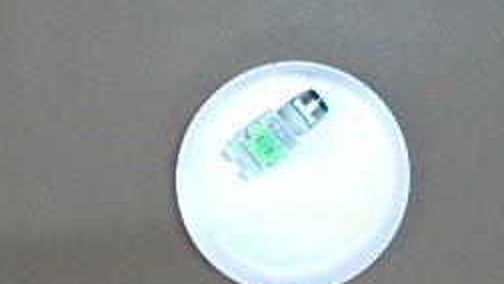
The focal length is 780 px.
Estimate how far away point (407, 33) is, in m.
0.61
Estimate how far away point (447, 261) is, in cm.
63.7
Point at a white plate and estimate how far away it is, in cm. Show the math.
Position in the image: (321, 243)
Endpoints: (175, 179), (411, 179)
Size in the image = 411 - 175 = 236 px
Real size ≈ 18.7 cm
Depth = focal length * real size / size in the image = 780 * 18.7 / 236 = 61.8 cm
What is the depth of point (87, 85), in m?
0.61
